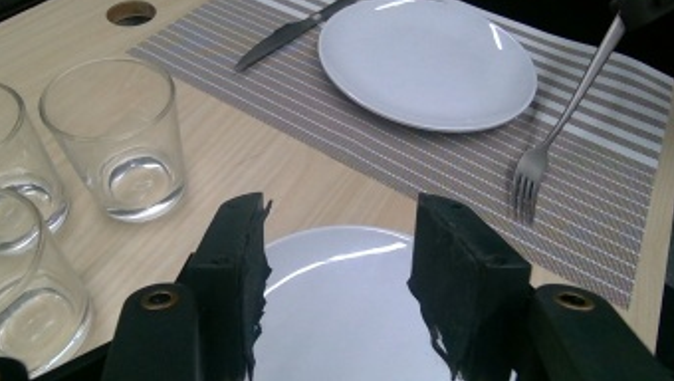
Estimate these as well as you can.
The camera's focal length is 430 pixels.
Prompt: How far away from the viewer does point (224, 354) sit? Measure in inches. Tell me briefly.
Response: Estimated at 3.1 inches.

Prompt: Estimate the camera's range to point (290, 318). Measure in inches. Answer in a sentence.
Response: Its depth is about 9.8 inches.

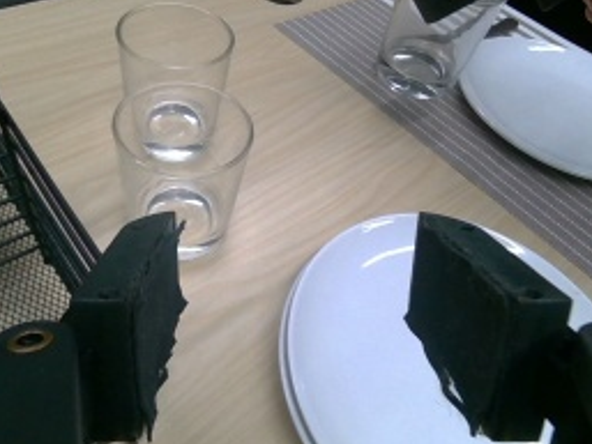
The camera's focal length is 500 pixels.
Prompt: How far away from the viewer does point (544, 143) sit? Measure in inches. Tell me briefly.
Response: Estimated at 17.7 inches.

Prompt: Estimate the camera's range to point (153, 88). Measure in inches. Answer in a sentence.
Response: Its depth is about 10.7 inches.

